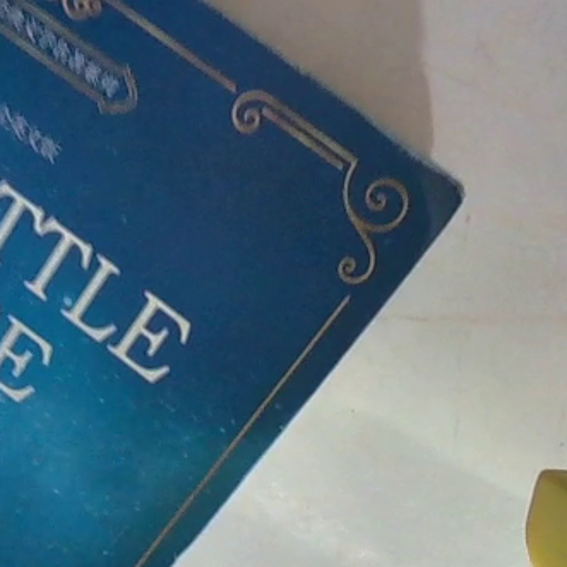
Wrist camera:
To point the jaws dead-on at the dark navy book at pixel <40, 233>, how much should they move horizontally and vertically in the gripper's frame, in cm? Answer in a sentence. In gripper coordinates, pointing the fingers straight at the dark navy book at pixel <40, 233> calls for a shift of 3.8cm to the left and 2.5cm up.
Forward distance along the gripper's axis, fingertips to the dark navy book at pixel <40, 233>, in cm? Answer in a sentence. Ignoring sideways offset, the dark navy book at pixel <40, 233> is ahead of the fingertips along the approach axis by 3.6cm.
